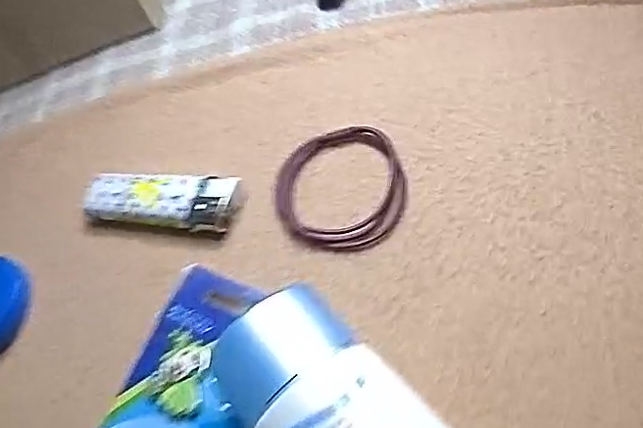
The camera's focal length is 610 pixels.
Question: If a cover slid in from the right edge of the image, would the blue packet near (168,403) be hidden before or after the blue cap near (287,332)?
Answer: After.

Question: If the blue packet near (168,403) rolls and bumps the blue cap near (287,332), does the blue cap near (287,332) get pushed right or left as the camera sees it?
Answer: Right.

